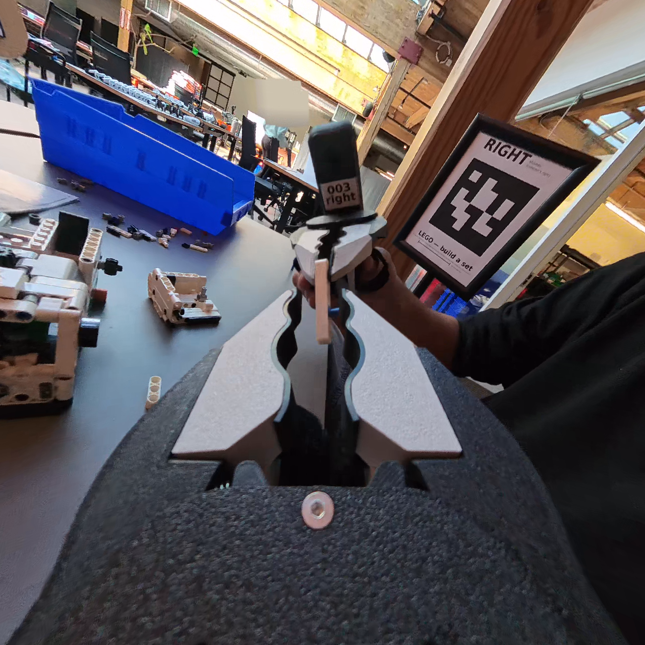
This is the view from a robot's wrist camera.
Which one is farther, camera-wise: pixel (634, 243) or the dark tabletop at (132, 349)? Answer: Pixel (634, 243).
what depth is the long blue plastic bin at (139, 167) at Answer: 41.9 cm.
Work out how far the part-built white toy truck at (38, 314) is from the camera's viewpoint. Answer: 13.0 cm.
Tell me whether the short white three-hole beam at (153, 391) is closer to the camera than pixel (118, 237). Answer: Yes.
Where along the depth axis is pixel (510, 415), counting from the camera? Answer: 34.2 cm.
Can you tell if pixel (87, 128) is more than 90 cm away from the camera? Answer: No.
